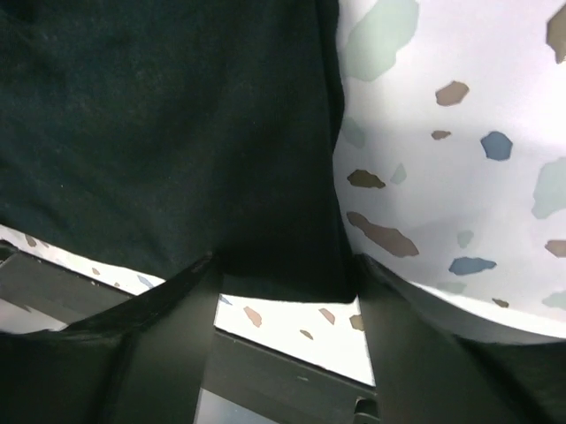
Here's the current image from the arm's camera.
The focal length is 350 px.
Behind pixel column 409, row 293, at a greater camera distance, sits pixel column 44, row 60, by 5.3 centimeters.
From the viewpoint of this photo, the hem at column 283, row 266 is 15.9 centimeters away.
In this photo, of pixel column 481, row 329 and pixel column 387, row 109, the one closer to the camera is pixel column 481, row 329.
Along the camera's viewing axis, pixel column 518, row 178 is 10.2 centimeters out.
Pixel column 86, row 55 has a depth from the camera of 13.7 centimeters.
